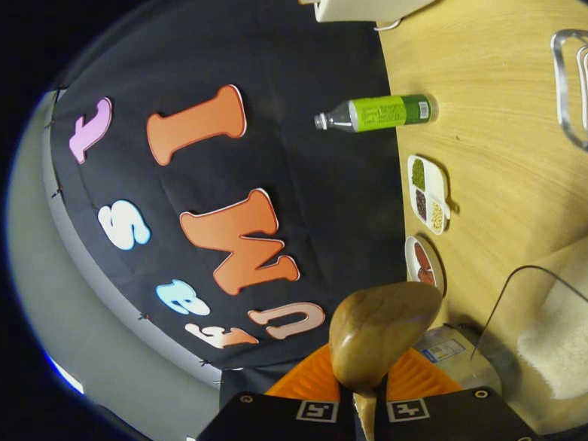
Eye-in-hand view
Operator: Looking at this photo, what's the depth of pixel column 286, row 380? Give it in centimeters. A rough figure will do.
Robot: roughly 9 cm
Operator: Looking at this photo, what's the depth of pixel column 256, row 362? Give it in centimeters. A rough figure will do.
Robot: roughly 104 cm
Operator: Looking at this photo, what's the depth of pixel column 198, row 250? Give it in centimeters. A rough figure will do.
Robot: roughly 77 cm
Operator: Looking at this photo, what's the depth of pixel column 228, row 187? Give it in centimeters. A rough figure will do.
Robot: roughly 67 cm
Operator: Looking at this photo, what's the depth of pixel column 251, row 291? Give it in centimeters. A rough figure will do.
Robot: roughly 84 cm
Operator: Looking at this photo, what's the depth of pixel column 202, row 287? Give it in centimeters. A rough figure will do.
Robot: roughly 84 cm
